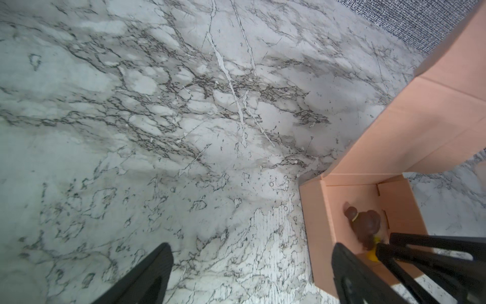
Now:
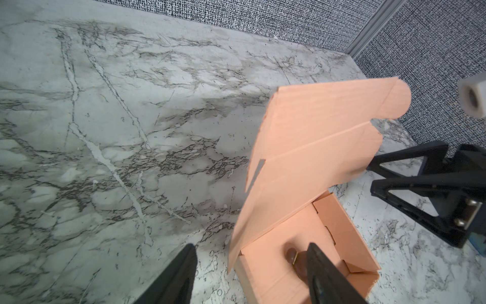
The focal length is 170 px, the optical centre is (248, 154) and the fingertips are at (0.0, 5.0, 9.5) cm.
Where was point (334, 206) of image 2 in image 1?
[404, 191]
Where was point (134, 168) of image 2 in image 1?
[243, 85]
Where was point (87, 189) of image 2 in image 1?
[211, 85]
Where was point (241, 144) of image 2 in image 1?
[325, 105]
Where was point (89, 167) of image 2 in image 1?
[214, 70]
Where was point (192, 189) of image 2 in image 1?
[280, 122]
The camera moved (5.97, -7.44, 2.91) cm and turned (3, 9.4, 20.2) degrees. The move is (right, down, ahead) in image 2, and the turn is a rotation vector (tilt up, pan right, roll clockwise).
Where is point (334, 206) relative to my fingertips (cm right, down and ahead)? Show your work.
In image 1: (404, 191)
Lens distortion: small
Corrected for the turn = (404, 191) rotated by (-3, -9.4, -20.2) degrees = (364, 150)
Parallax in y = 150 - 206 = -56 px
Pixels from centre = 150 - 154 = -4 px
Depth = (focal length * move down - pixels from centre * move ahead) / parallax = (170 * (-7.44) - (-4) * 2.91) / (-56) = (-1264.8 - (-11.64)) / (-56) = -1253.16 / (-56) = 22.4 cm
Right of the camera ~ 11.4 cm
Down from the camera ~ 6.4 cm
Offset = (right, down, depth) - fingertips = (11.4, 6.4, 22.4) - (0.0, 5.0, 9.5) = (11.4, 1.4, 12.9) cm
Between the fingers? no
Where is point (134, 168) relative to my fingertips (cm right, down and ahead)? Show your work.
In image 1: (243, 85)
Lens distortion: small, but non-square pixels can throw off triangulation
Depth ~ 19.3 cm
Right of the camera = (x - centre x) * depth / focal length = (134 - 248) * 19.3 / 170 = -12.9 cm
Down from the camera = (y - centre y) * depth / focal length = (168 - 154) * 19.3 / 170 = 1.6 cm
Offset = (right, down, depth) - fingertips = (-12.9, 1.6, 19.3) - (0.0, 5.0, 9.5) = (-12.9, -3.4, 9.8) cm
Between the fingers? no
